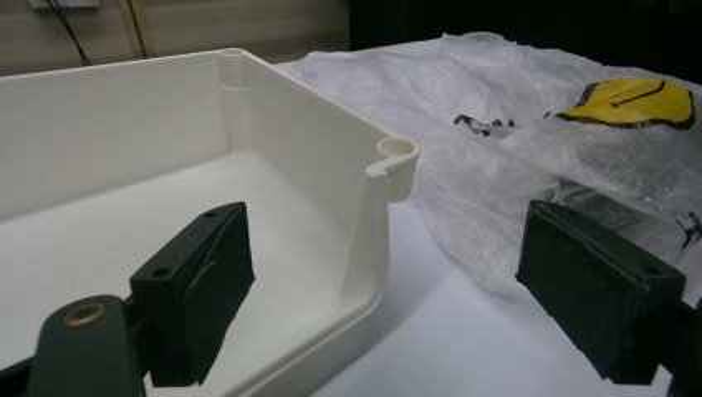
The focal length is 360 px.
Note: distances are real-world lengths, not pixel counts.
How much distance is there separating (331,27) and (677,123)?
1.765 meters

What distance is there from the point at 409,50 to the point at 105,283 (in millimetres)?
537

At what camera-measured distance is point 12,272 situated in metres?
0.193

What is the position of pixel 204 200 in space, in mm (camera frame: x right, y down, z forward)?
(-102, 1, 248)

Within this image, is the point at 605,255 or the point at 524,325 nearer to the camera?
the point at 605,255

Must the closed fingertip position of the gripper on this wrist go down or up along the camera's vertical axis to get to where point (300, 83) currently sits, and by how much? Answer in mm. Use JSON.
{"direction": "up", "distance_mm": 77}

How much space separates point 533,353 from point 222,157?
25.1 centimetres

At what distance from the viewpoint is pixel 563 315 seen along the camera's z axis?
8.2cm

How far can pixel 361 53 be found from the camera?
0.543 m

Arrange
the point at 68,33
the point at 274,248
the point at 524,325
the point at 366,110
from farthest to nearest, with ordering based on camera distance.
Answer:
the point at 68,33 > the point at 366,110 > the point at 274,248 > the point at 524,325

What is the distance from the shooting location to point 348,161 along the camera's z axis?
19.9cm

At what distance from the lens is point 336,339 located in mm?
172

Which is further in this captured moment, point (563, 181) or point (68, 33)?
point (68, 33)

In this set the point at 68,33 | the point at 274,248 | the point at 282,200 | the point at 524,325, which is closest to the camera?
the point at 524,325

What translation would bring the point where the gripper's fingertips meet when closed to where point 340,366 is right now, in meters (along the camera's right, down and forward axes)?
(-0.015, 0.069, 0.049)

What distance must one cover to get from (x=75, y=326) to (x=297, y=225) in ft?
0.574

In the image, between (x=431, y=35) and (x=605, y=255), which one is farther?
(x=431, y=35)

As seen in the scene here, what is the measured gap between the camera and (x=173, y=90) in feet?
0.828

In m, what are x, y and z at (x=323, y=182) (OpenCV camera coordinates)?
(-0.017, -0.010, 0.225)

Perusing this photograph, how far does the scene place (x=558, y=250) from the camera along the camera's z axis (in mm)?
82

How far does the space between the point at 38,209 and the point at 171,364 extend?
238 millimetres

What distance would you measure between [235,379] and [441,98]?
361 mm

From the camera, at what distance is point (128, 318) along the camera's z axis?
0.204ft

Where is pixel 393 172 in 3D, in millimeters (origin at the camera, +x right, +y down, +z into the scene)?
(18, -11, 152)

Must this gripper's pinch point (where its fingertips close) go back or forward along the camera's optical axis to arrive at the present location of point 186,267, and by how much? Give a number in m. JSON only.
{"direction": "back", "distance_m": 0.046}

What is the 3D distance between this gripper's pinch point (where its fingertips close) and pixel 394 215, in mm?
138

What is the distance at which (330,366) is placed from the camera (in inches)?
6.38
